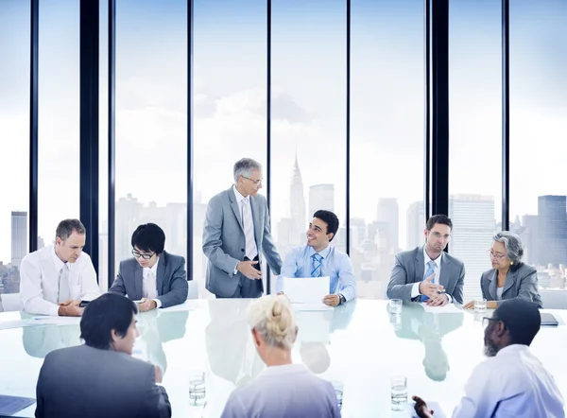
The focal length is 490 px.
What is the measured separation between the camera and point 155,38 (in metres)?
6.04

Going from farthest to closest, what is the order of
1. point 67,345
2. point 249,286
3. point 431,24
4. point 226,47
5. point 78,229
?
point 226,47, point 431,24, point 249,286, point 78,229, point 67,345

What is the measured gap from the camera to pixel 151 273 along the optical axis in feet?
11.6

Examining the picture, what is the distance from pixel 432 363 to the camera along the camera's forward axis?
2.08 meters

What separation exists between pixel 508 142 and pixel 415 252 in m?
2.01

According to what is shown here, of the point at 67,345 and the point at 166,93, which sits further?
the point at 166,93

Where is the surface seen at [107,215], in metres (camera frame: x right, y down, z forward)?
(-1.92, 0.07, 5.31)

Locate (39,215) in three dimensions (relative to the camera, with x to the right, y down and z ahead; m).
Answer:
(-2.55, 0.06, 5.08)

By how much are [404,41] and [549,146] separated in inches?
89.2

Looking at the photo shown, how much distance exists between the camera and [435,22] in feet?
16.2

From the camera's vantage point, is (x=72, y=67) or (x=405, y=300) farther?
(x=72, y=67)

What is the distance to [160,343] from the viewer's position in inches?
95.3

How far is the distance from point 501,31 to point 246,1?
2.80 metres

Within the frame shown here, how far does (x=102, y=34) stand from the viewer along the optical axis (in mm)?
5266

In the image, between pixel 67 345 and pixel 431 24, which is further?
pixel 431 24

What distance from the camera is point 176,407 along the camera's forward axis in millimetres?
1647

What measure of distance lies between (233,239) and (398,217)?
9.37 feet

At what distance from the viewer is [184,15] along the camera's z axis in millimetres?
5277

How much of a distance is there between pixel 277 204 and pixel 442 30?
8.04 ft

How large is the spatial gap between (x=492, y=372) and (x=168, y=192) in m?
4.81

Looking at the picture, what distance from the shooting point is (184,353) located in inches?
88.3

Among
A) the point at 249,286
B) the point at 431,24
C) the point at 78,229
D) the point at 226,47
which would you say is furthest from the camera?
the point at 226,47

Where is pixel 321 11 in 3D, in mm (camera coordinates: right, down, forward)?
(426, -2195, 5430)
